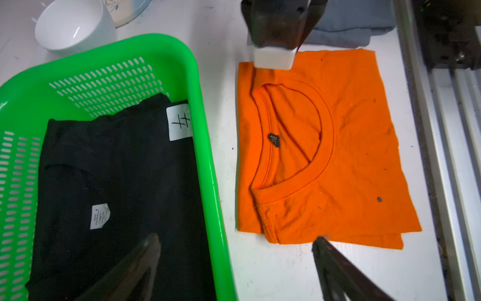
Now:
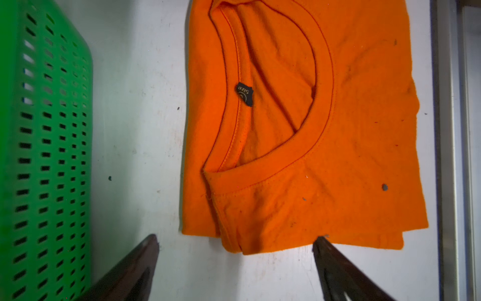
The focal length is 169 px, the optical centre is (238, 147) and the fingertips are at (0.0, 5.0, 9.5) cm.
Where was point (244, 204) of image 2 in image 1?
[278, 210]
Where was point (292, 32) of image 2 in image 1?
[302, 100]
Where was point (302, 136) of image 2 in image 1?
[314, 164]
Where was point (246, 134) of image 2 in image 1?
[276, 164]
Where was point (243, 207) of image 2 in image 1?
[278, 212]
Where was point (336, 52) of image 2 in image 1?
[333, 109]
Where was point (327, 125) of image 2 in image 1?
[331, 157]
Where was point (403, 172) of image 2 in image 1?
[394, 189]
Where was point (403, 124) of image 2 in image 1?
[387, 154]
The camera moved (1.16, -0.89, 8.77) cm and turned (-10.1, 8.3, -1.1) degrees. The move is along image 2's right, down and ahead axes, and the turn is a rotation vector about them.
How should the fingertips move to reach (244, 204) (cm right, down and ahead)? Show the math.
Match in image 1: (278, 210)
Lens distortion: small, but non-square pixels can throw off triangulation
Depth: about 13.9 cm
Right of the camera: about 0.5 cm
Down from the camera: about 4.4 cm
Offset = (right, down, depth) - fingertips = (0.5, 4.4, 13.9) - (0.0, 5.0, 9.5) = (0.5, -0.6, 4.4) cm
Between the fingers? no
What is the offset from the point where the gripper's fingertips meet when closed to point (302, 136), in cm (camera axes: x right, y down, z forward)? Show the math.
Match in image 1: (314, 164)
Lens distortion: small
Without the rotation = (314, 164) rotated by (10.1, -8.3, 1.1) degrees = (286, 135)
Disparity in x = 286 - 302 = -16 px
Pixels from centre = 286 - 238 = 48 px
Depth = (focal length * move right - pixels from centre * move ahead) / disparity = (169 * 1.16 - 48 * 8.77) / (-16) = (196.04 - 420.96) / (-16) = -224.92 / (-16) = 14.1 cm
Right of the camera = (x - centre x) * depth / focal length = (302 - 238) * 14.1 / 169 = 5.3 cm
Down from the camera = (y - centre y) * depth / focal length = (136 - 147) * 14.1 / 169 = -0.9 cm
Offset = (right, down, depth) - fingertips = (5.3, -0.9, 14.1) - (0.0, 5.0, 9.5) = (5.3, -5.9, 4.6) cm
Between the fingers? no
